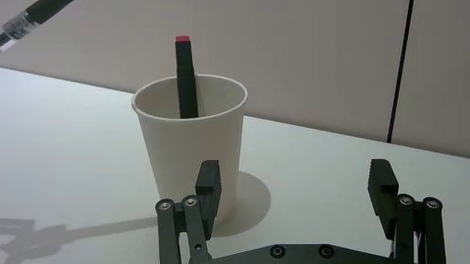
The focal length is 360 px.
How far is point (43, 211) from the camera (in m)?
0.317
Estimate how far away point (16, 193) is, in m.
0.339
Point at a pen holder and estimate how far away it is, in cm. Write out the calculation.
Location: (191, 140)
Edge pixels: (145, 142), (239, 152)
Apparent size = √((239 − 145)² + (152 − 142)²) = 95 px
Actual size ≈ 7.1 cm
Distance = focal length × actual size ÷ apparent size = 360 × 7.1 ÷ 95 = 26.9 cm
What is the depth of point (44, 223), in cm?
30.3
